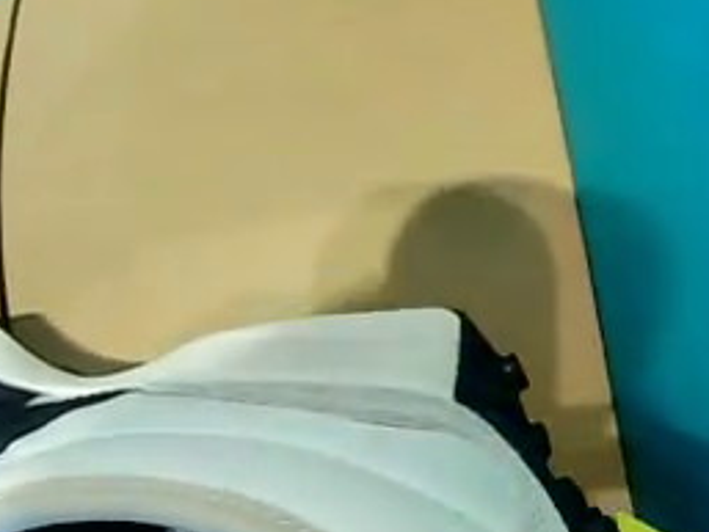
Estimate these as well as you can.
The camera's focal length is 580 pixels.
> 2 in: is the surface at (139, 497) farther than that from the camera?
Yes
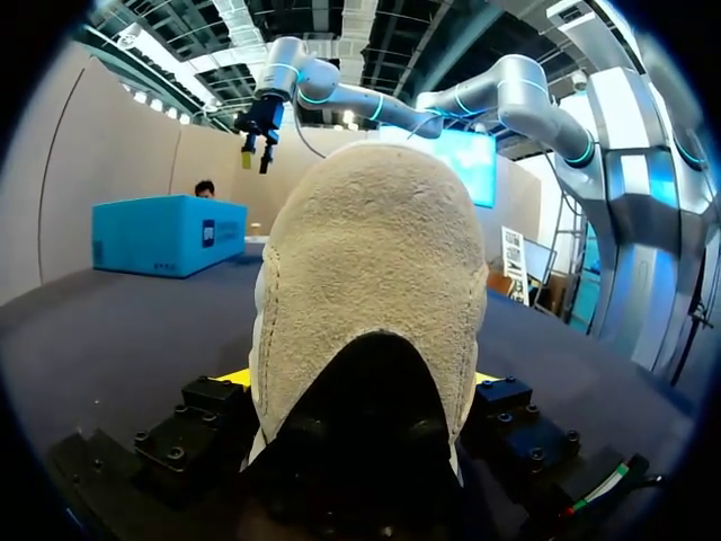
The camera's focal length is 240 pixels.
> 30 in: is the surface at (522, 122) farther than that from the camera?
No
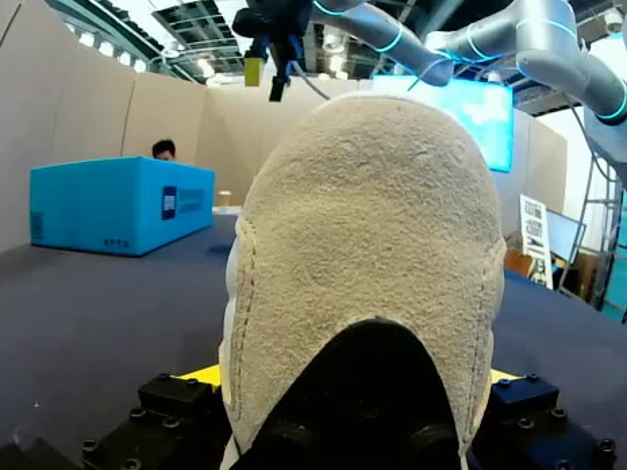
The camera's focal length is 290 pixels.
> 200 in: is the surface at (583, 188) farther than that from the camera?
No
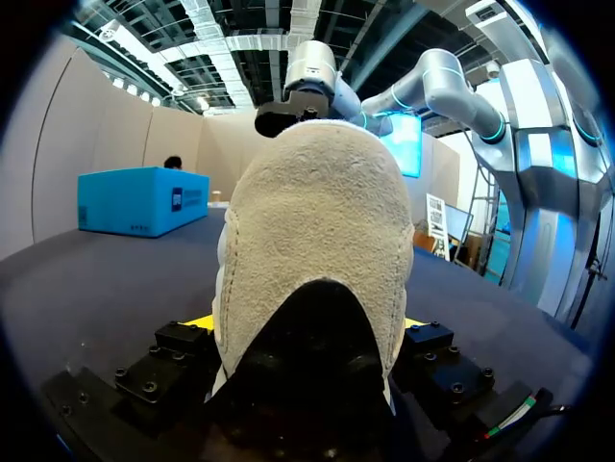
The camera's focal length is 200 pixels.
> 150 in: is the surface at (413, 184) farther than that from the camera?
No
